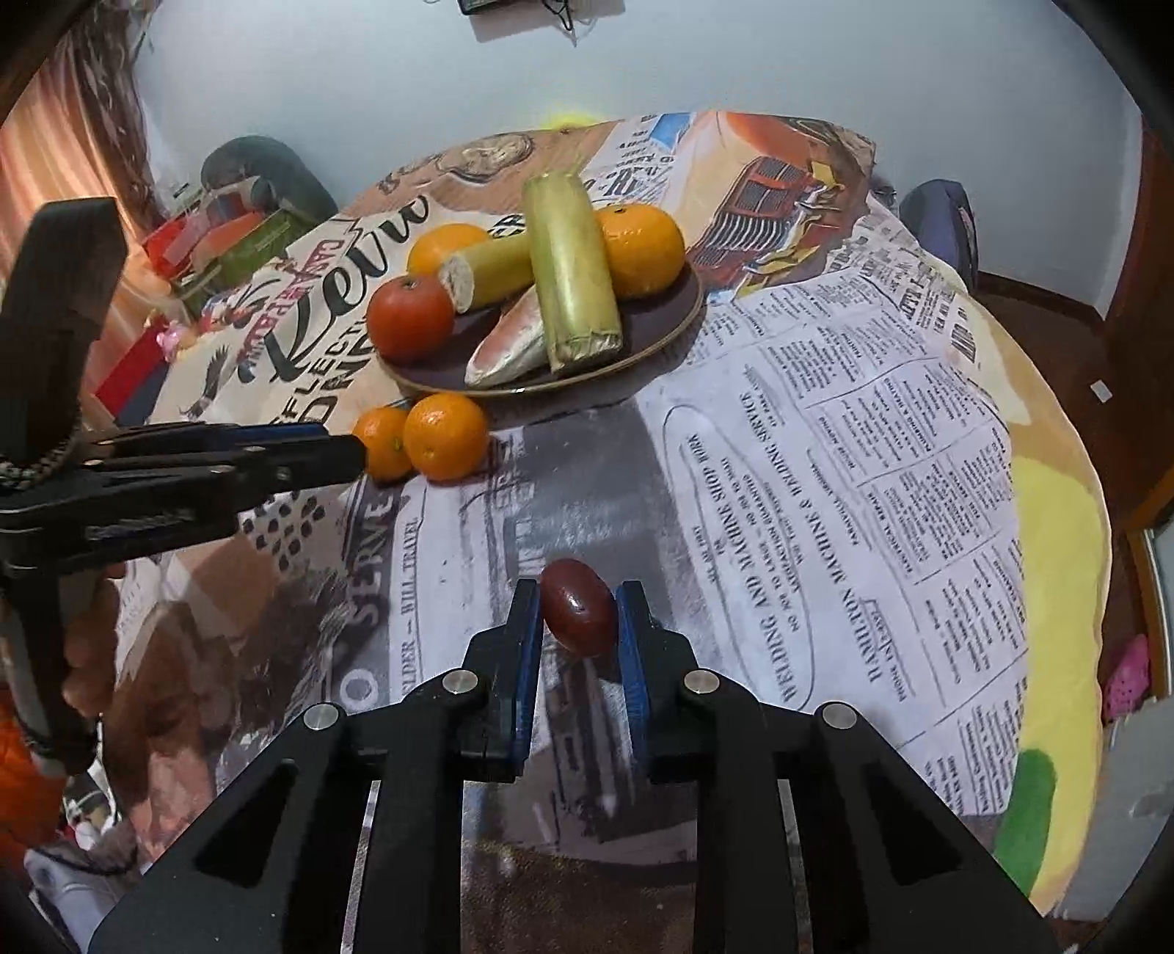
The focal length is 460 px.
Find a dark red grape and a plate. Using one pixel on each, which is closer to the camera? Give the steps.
Dark red grape: pixel (579, 606), depth ~ 11.1 cm
Plate: pixel (660, 331), depth ~ 20.8 cm
Compare the depths: 11.1 < 20.8
Answer: dark red grape
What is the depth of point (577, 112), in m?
0.96
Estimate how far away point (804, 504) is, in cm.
15.2
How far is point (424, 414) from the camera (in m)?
0.18
